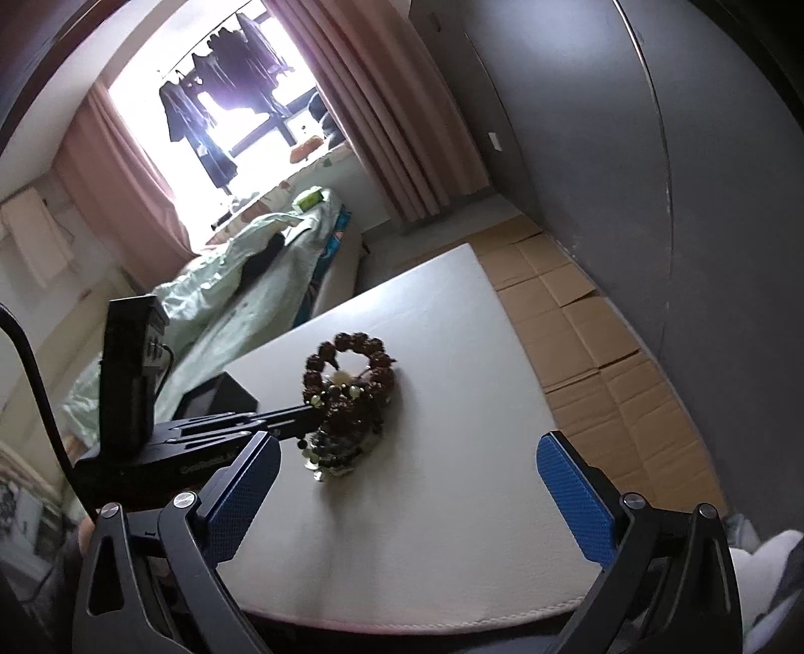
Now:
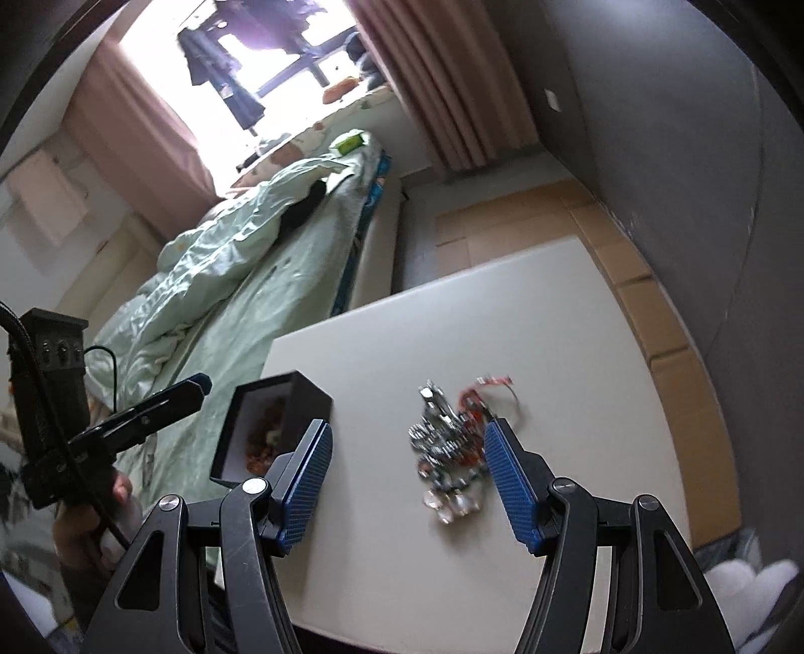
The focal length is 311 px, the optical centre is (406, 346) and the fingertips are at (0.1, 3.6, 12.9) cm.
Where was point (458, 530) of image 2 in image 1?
[335, 494]
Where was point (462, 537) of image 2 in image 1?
[338, 500]
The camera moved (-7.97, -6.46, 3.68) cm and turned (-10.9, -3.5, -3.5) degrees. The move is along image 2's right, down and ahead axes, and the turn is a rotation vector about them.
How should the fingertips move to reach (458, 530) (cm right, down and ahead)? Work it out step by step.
In image 1: (335, 494)
Lens distortion: too large to triangulate
Depth by eye ≈ 18.5 cm
Right of the camera ≈ 3.6 cm
Down from the camera ≈ 12.7 cm
Offset = (right, down, depth) − fingertips = (3.6, 12.7, 18.5) − (0.1, 3.6, 12.9) = (3.5, 9.1, 5.6) cm
Between the fingers? no
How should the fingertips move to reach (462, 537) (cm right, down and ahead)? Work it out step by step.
In image 1: (338, 500)
Lens distortion: too large to triangulate
Depth by eye ≈ 18.1 cm
Right of the camera ≈ 3.8 cm
Down from the camera ≈ 13.1 cm
Offset = (right, down, depth) − fingertips = (3.8, 13.1, 18.1) − (0.1, 3.6, 12.9) = (3.7, 9.5, 5.2) cm
Between the fingers? no
